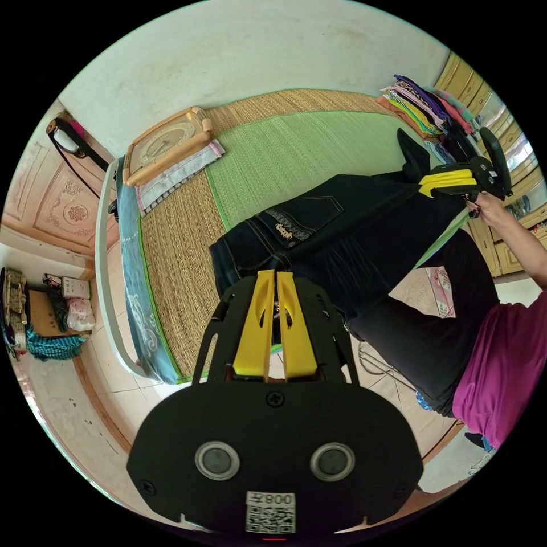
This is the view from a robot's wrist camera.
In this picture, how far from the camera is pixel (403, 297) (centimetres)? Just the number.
99.2
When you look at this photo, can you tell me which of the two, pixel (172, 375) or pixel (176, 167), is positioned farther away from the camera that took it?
pixel (176, 167)
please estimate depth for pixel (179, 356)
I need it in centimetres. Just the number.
41.1
